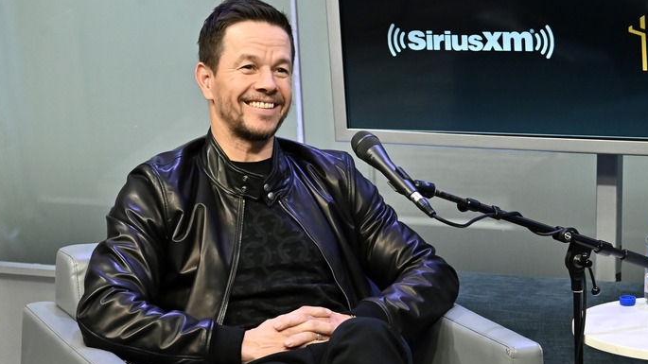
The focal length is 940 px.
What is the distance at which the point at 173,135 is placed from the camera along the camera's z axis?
3800 mm

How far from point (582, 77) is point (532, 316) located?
0.76m

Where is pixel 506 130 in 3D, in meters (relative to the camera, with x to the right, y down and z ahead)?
(0.59, -0.17, 3.04)

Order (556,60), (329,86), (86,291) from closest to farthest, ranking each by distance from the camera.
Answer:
(86,291), (556,60), (329,86)

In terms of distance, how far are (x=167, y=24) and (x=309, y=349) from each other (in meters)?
2.03

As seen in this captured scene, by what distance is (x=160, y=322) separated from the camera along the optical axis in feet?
6.73

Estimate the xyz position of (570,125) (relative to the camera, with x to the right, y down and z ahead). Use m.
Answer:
(0.78, -0.18, 2.97)

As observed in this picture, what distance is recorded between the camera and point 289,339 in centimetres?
207

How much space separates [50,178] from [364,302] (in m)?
2.13

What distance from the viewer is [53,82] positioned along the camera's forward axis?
3.87m

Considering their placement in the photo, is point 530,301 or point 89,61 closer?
point 530,301

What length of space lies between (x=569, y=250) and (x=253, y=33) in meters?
0.98

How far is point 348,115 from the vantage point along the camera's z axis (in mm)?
3214

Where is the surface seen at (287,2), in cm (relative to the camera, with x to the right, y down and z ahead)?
(-14, -71, 371)

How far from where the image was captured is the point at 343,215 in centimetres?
249

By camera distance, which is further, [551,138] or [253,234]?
[551,138]

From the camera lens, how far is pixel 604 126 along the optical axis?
294 cm

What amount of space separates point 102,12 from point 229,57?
5.18ft

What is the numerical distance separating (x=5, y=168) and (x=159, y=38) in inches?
35.7

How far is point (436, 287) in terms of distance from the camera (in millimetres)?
2294

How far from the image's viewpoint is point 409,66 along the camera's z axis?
311 cm

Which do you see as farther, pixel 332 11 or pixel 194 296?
pixel 332 11

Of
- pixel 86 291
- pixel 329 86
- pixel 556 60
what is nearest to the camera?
pixel 86 291
